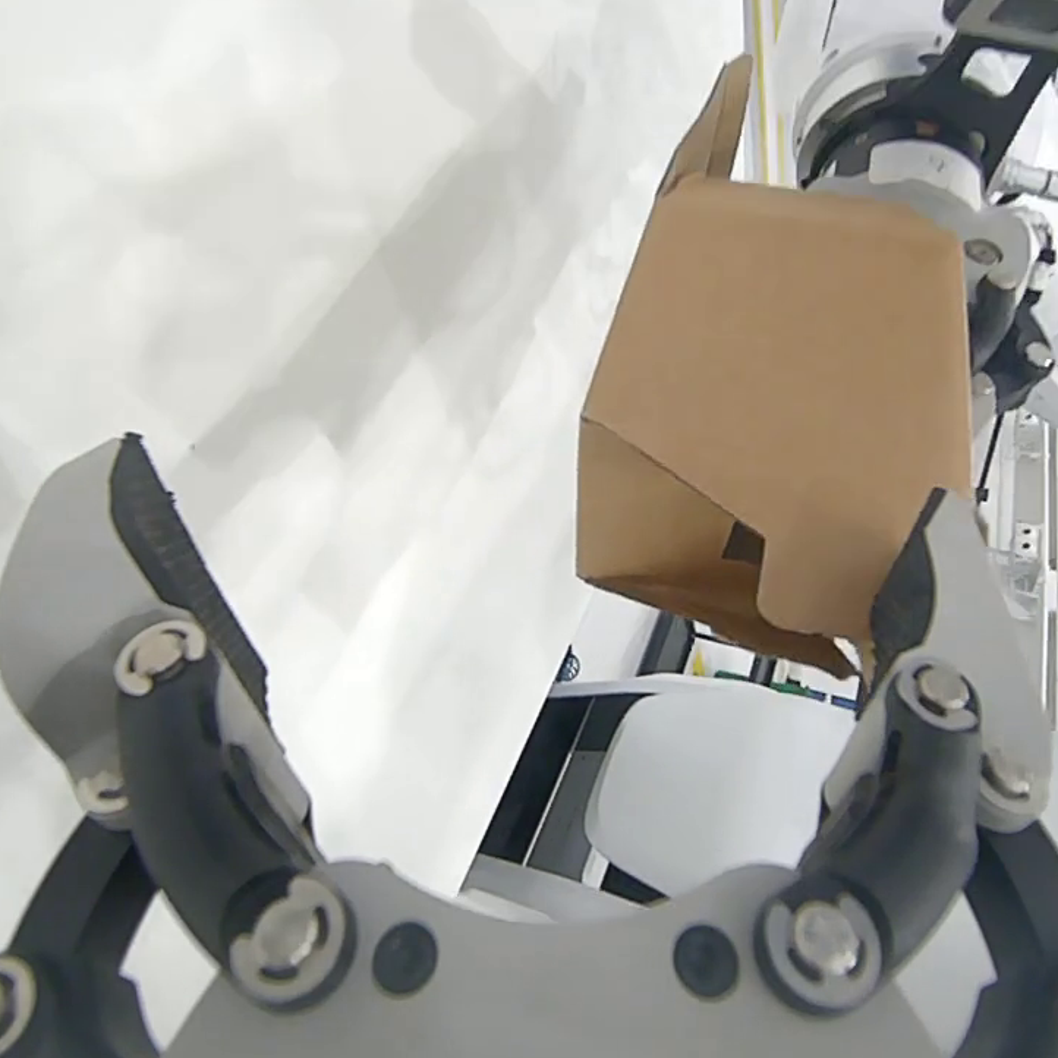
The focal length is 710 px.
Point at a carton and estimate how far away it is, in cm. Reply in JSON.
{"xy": [783, 399], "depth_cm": 14.9}
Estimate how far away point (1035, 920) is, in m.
0.07
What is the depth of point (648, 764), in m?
0.57
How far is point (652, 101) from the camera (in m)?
0.42
